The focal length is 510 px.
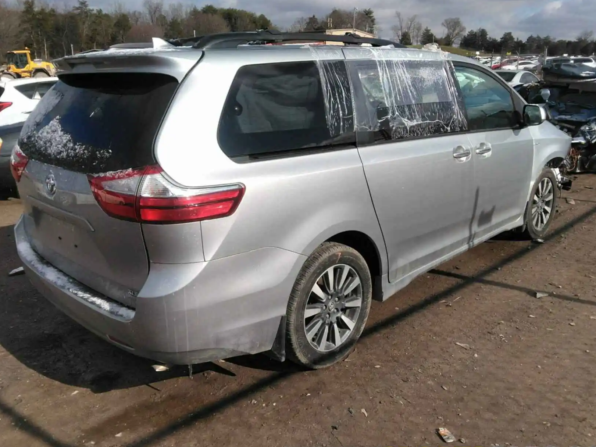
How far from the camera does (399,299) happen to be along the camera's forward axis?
4287 millimetres

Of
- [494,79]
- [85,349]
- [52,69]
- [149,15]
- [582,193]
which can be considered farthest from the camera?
[149,15]

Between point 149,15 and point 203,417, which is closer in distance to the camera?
point 203,417

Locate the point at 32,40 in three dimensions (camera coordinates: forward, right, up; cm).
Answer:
(6284, -3274, 2260)

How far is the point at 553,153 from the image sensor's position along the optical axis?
5.28m

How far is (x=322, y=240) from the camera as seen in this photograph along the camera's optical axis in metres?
2.93

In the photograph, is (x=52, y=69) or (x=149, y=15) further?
(x=149, y=15)

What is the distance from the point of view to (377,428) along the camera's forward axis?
2.76 m

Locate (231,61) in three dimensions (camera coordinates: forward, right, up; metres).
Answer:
(2.68, -0.35, 0.85)

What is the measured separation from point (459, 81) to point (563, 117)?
572cm

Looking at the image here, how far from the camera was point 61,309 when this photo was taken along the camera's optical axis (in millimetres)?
3010

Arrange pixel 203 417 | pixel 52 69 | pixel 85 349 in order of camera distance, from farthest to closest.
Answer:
pixel 52 69
pixel 85 349
pixel 203 417

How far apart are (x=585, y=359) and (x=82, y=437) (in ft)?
10.2

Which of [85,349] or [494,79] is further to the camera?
[494,79]

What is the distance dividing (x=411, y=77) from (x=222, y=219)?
2.01 metres

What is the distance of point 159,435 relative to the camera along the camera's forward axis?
272 cm

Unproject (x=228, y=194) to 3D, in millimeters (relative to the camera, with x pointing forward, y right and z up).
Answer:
(2464, -333, 139)

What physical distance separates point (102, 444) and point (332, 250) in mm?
1613

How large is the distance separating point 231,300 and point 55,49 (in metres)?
74.1

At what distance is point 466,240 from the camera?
14.0 feet

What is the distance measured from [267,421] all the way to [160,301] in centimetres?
96

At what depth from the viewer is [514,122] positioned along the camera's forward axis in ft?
15.4

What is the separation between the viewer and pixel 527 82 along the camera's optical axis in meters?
12.8
